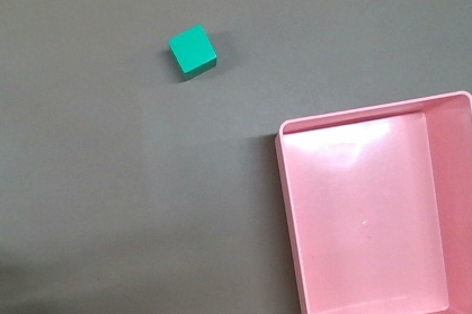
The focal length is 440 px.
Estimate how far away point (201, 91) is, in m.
0.618
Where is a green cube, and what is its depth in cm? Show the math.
Location: (192, 48)
Edges: (184, 33), (203, 71)
Apparent size = sqrt((203 - 184)^2 + (71 - 33)^2) = 42 px
Real size: about 5.5 cm
Depth = focal length * real size / apparent size = 440 * 5.5 / 42 = 57.6 cm
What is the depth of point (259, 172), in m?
0.628
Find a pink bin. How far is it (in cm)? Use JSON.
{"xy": [382, 181], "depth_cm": 62.8}
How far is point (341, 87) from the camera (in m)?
0.617
